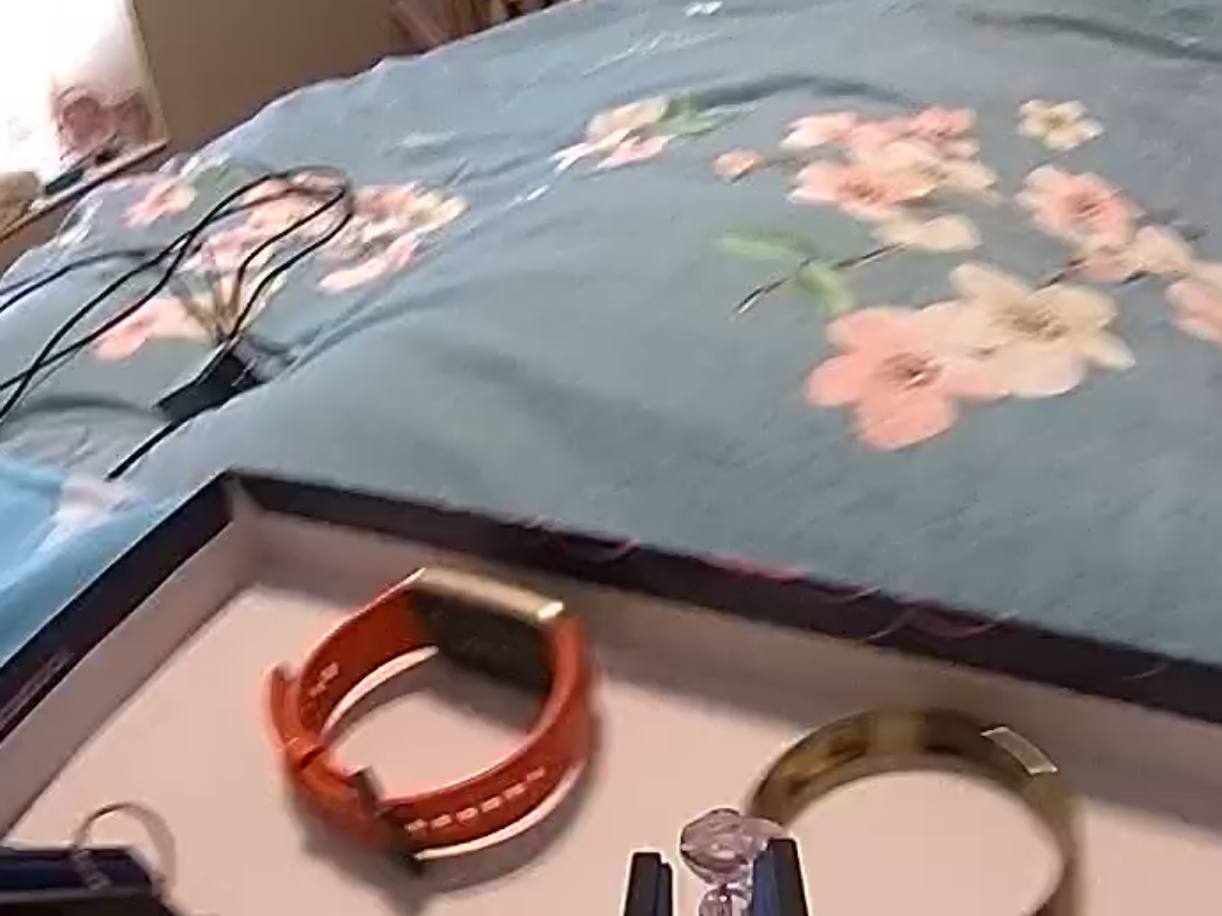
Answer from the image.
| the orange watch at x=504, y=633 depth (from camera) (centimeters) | 23 |
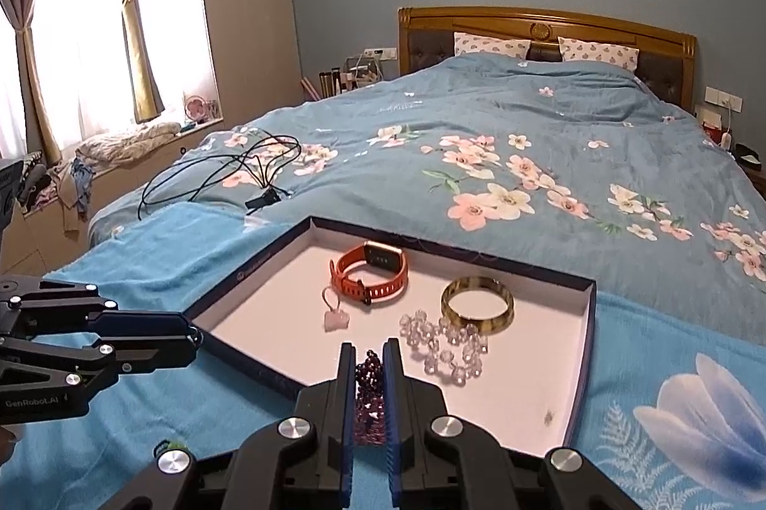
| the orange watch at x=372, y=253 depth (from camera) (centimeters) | 37 |
